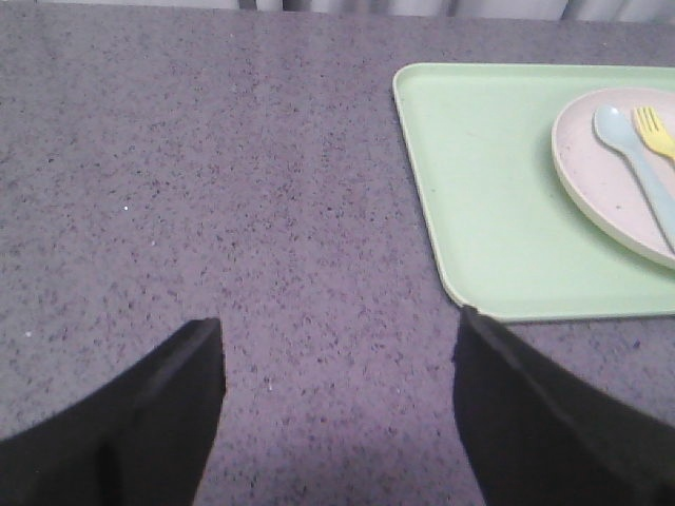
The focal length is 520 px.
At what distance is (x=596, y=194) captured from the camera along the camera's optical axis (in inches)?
15.55

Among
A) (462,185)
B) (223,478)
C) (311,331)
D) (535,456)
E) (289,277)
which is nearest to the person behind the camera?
(535,456)

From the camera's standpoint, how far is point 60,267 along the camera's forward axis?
32.0 centimetres

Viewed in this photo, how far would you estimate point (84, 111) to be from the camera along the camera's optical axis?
41.3cm

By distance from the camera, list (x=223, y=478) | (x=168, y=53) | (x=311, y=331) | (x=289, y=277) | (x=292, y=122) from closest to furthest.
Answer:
(x=223, y=478) → (x=311, y=331) → (x=289, y=277) → (x=292, y=122) → (x=168, y=53)

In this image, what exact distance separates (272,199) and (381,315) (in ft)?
0.384

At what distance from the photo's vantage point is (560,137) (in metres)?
0.415

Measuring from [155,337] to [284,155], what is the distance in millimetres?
170

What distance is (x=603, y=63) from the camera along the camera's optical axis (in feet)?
1.723

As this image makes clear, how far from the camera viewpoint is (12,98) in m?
0.415

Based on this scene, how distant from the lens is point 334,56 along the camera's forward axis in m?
0.492

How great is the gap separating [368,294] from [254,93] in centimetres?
21.9

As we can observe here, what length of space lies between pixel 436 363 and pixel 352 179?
6.00 inches

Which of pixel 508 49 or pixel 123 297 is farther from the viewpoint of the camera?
pixel 508 49

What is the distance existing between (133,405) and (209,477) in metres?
0.201

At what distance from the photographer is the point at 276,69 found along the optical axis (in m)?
0.471

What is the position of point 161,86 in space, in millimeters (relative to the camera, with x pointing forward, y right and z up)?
(441, -149, 121)

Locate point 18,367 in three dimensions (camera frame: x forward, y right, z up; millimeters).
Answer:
(279, -171, -74)

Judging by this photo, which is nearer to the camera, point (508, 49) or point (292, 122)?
point (292, 122)

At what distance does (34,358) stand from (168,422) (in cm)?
24.3

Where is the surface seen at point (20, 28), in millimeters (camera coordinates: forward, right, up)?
(477, -291, 184)

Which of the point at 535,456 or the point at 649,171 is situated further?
the point at 649,171

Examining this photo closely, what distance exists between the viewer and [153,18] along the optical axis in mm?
507
